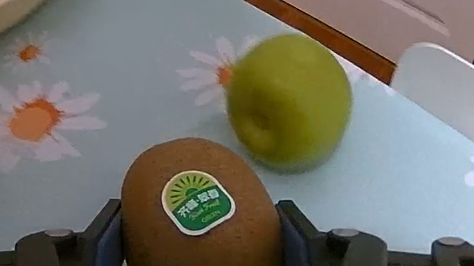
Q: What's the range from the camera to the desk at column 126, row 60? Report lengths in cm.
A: roughly 25.4 cm
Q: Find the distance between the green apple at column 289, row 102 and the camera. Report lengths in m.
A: roughly 0.175 m
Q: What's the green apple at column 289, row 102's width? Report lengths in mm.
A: roughly 50 mm
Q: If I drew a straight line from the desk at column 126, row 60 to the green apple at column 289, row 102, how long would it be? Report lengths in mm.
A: roughly 108 mm
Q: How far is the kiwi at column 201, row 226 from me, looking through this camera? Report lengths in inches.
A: roughly 4.6 in
